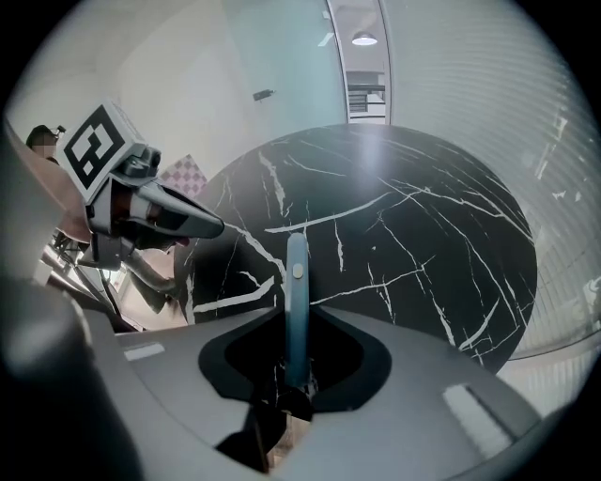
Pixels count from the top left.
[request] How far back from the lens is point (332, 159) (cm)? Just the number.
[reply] 28
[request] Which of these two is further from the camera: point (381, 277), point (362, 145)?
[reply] point (362, 145)
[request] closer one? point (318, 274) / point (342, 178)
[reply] point (318, 274)
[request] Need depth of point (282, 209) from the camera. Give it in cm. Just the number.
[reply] 20
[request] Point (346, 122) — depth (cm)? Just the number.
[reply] 131
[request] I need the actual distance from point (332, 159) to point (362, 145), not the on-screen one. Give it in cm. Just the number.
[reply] 12
